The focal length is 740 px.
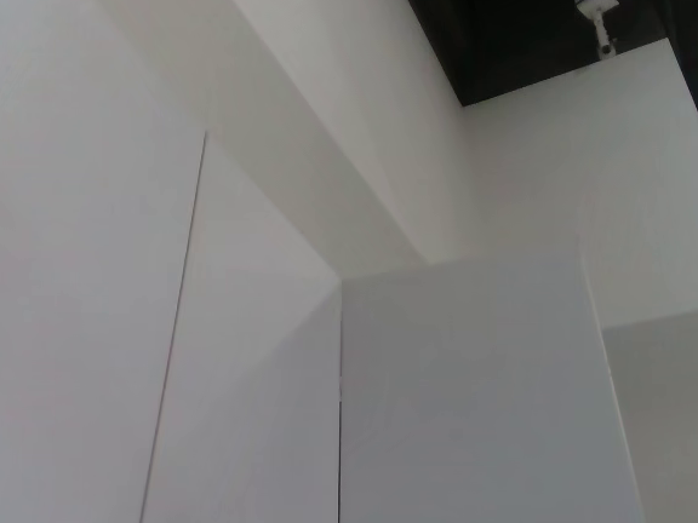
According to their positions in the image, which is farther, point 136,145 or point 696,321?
point 696,321

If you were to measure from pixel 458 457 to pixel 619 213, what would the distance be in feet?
4.597

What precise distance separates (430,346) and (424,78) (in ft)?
4.515

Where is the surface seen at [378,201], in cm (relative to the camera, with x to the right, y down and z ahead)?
(6.6, -13.5, 164.9)

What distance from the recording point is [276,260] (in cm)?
105.9

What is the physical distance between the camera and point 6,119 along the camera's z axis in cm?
63.5

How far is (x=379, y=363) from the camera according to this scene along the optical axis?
3.797ft

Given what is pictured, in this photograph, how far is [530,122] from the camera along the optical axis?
2564 millimetres

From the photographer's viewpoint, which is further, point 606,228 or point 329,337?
point 606,228

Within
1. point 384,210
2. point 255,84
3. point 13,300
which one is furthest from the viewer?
point 384,210

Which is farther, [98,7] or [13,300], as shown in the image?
[98,7]

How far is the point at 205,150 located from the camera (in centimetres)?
94.0

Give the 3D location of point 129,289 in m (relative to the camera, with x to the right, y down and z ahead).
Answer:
(-0.219, 0.028, 0.732)

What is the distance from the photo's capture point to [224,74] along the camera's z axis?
3.910 feet

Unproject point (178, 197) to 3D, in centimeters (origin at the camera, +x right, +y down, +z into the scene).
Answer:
(-19.8, -7.4, 85.5)

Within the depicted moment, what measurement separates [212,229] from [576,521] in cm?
58.8

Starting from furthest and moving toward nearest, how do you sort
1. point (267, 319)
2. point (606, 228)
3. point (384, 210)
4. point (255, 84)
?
point (606, 228)
point (384, 210)
point (255, 84)
point (267, 319)

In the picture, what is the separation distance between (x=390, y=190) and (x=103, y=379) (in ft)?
3.778

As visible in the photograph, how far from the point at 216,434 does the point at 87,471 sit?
0.204 m

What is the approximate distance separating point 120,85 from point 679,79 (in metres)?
2.098

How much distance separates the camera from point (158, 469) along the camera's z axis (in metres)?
0.717

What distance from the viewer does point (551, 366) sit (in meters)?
1.069

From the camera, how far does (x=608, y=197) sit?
2.259 metres
